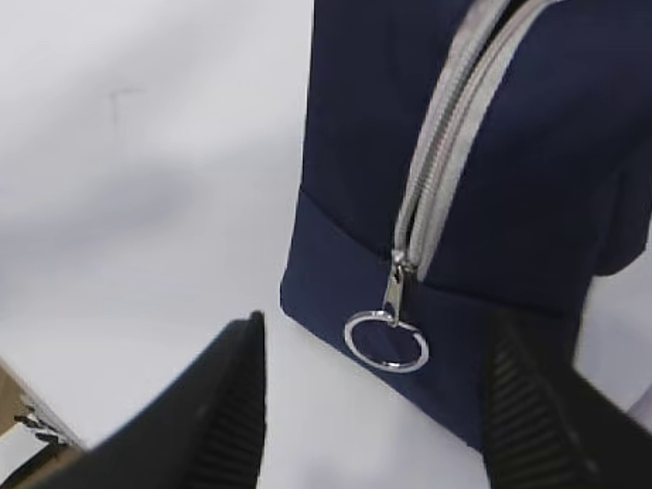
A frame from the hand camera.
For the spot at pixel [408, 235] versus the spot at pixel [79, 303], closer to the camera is the spot at pixel [408, 235].
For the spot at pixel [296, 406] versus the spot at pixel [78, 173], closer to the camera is the spot at pixel [296, 406].
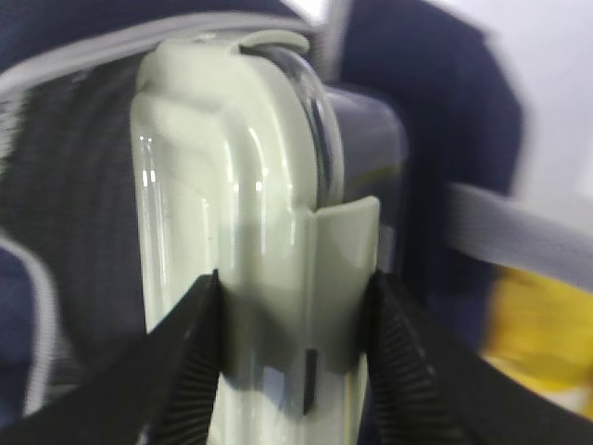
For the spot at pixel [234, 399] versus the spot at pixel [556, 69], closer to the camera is the spot at pixel [234, 399].
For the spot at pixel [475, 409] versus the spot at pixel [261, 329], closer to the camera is the spot at pixel [475, 409].
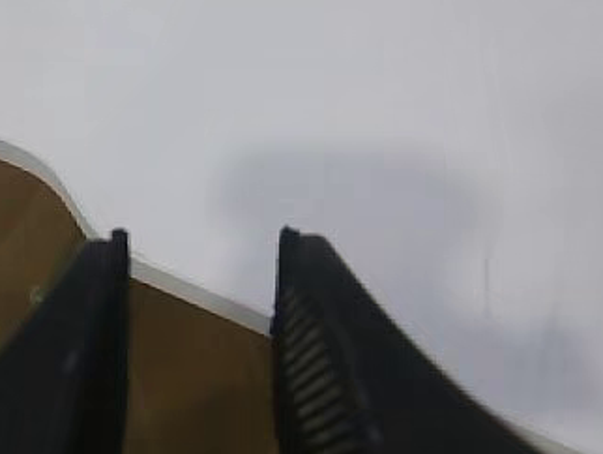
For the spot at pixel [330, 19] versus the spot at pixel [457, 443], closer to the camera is the spot at pixel [457, 443].
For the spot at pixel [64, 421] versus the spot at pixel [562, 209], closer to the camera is the spot at pixel [64, 421].
